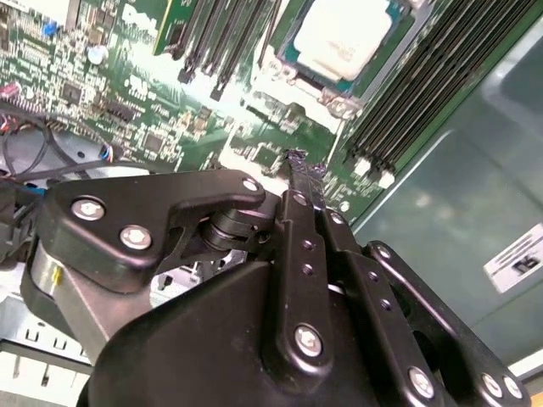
Using depth, how far is the cpu at x=344, y=33 from the lit motherboard at x=128, y=103? Report lengths in cm. Number only. 14.1
What distance separates the lit motherboard at x=128, y=103 from the camera? Report lengths in cm. Number only. 22.0
what is distance of point x=525, y=143 to the camera
Report lengths in cm. Number only. 16.0
Which of point x=19, y=252 and the cpu at x=344, y=33 is at the front, depth-wise? cpu at x=344, y=33
Judging from the image, how far is point x=159, y=82 from point x=525, y=143? Report lengths in cm. Number only. 20.5
At what distance from the camera does point x=159, y=82 appear? Report lengths in cm. Number only. 21.1
